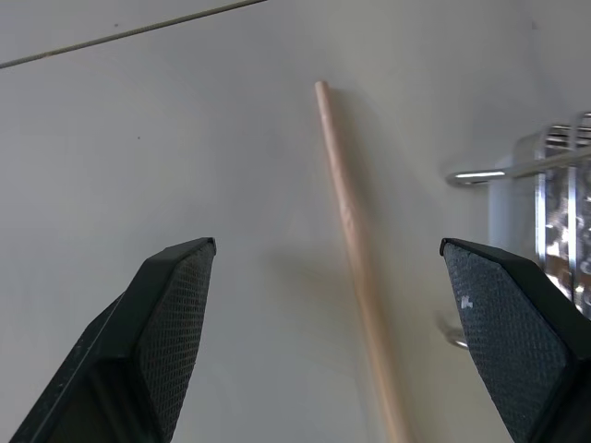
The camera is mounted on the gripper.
<question>What's the distance from my viewpoint to the loose chopstick @ column 351, row 241 (mm)?</question>
<answer>125 millimetres.</answer>
<question>What's the camera depth reading for the spot at column 54, row 260 (mm)?</question>
<answer>113 millimetres.</answer>
<question>Report the point-to-point distance between the loose chopstick @ column 351, row 241 and the spot at column 367, row 161. Measure in mm.</question>
<answer>30 millimetres.</answer>
<question>Which has the larger depth value, the spot at column 488, row 376 or the spot at column 392, row 388?</question>
<answer>The spot at column 392, row 388.</answer>
<question>From the camera's viewpoint, is the spot at column 367, row 161 closer in than the spot at column 200, row 265?</question>
<answer>No.</answer>
<question>Please report the distance between the lens and the spot at column 318, row 295. Measure in mm.</question>
<answer>121 millimetres.</answer>
